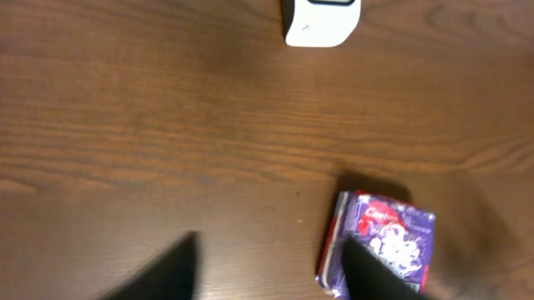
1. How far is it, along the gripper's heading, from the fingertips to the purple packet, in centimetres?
16.8 centimeters
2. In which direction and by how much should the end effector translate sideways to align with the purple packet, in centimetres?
Right: 13.6 centimeters
